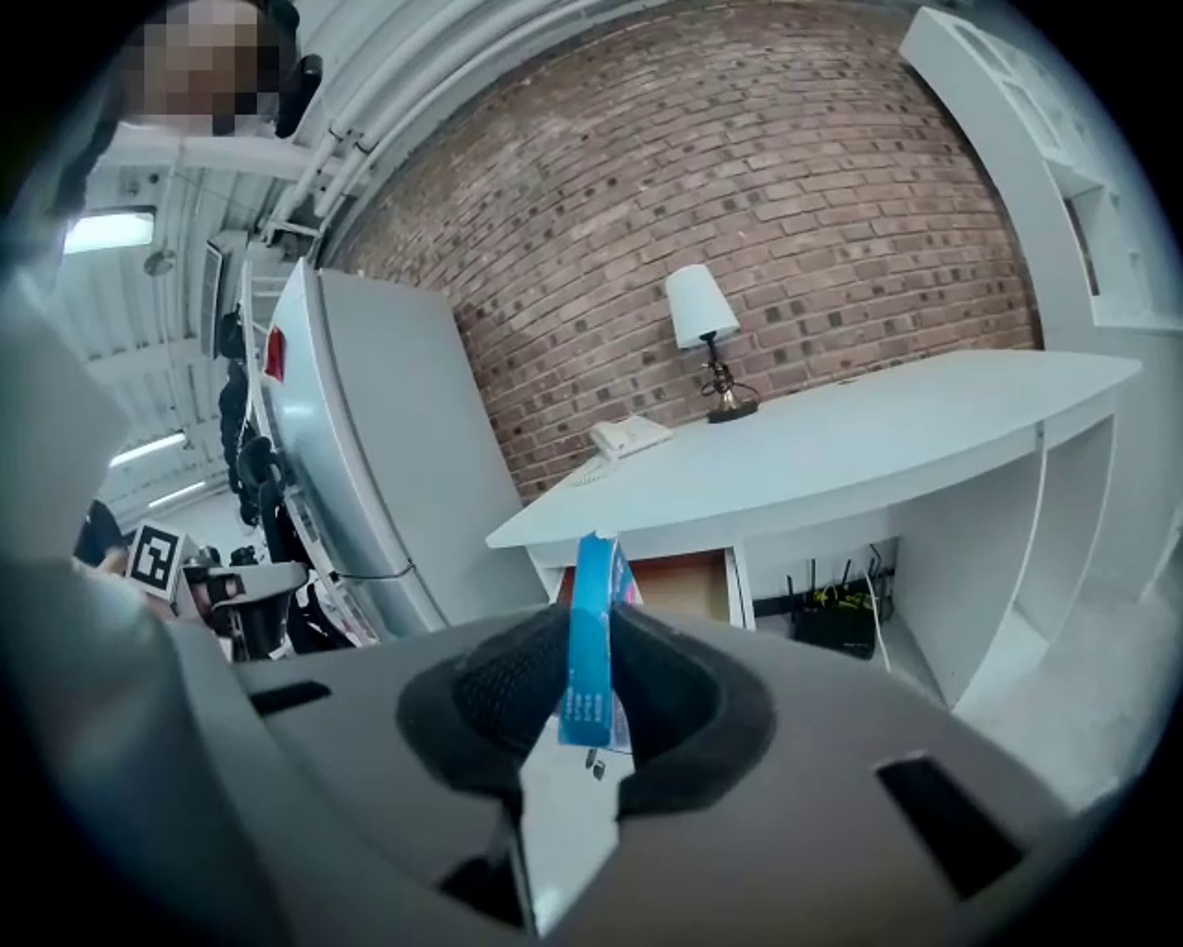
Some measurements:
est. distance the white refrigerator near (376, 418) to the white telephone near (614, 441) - 58.5 centimetres
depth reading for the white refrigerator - 57.9 centimetres
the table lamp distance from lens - 56.0 centimetres
